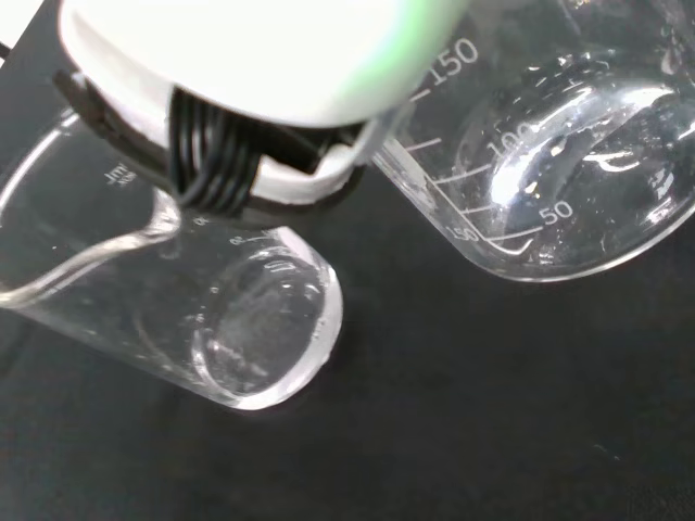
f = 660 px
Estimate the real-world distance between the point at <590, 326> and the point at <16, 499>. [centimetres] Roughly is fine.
Somewhere around 24 centimetres.
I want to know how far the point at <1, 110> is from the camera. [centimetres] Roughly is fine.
Looks like 48 centimetres.
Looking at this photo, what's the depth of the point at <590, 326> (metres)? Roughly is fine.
The camera is 0.19 metres from the point at <590, 326>.
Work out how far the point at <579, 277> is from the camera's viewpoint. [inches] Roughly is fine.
Its depth is about 8 inches.
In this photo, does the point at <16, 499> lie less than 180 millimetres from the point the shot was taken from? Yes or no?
No.
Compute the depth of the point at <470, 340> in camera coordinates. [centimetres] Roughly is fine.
Around 20 centimetres.
